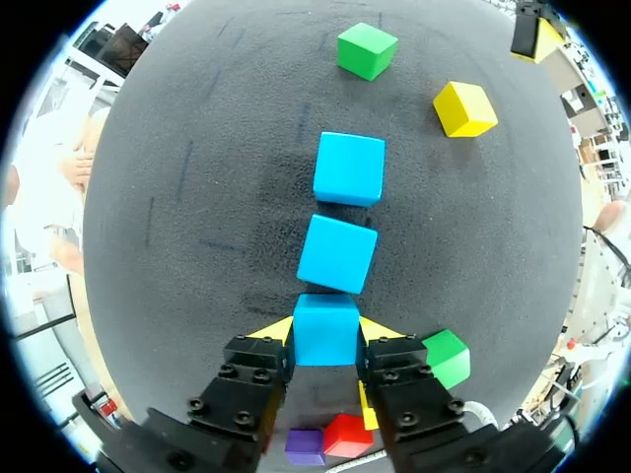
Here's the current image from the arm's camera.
[INFO] closer: the surface at [429, 384] or the surface at [316, 150]: the surface at [429, 384]
[INFO] line length the surface at [199, 356] to the surface at [316, 150]: 0.18 m
[INFO] the surface at [409, 113] camera range: 0.11 m
